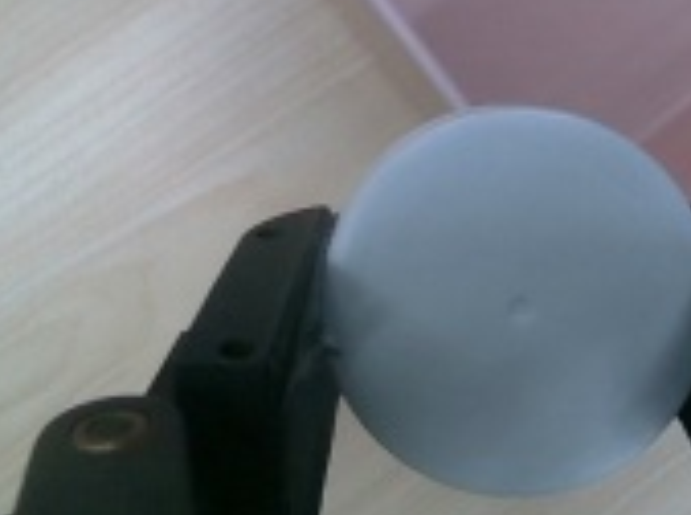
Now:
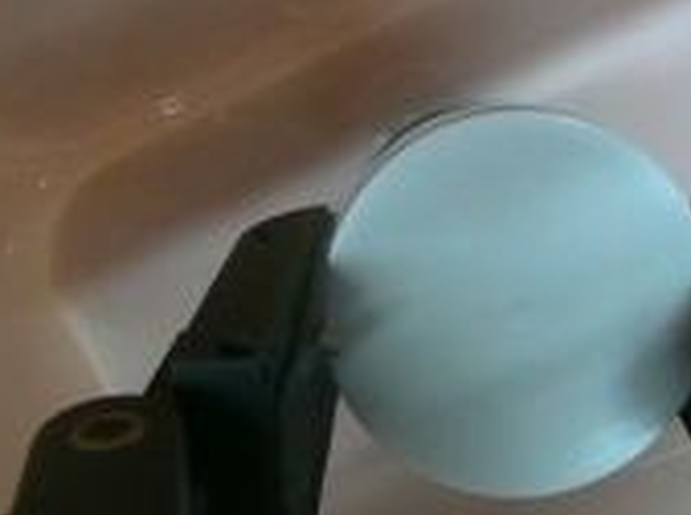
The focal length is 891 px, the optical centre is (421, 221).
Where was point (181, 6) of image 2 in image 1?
out of view
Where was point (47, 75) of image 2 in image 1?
out of view
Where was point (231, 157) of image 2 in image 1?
out of view
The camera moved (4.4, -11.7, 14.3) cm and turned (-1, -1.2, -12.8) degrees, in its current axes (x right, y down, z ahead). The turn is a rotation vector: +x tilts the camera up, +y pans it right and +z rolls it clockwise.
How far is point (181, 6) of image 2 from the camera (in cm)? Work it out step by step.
Same point in image 1: out of view, so can't triangulate
Depth ≈ 13.7 cm
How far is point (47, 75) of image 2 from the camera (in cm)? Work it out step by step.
Same point in image 1: out of view, so can't triangulate
Depth ≈ 13.7 cm
